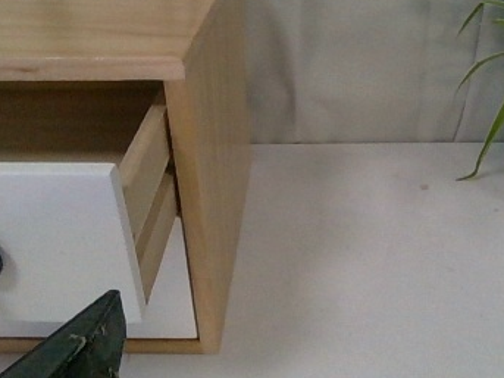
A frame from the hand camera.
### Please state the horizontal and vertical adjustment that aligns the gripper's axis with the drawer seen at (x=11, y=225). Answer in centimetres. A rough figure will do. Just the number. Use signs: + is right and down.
-12, 6

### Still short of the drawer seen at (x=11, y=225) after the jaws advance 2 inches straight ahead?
yes

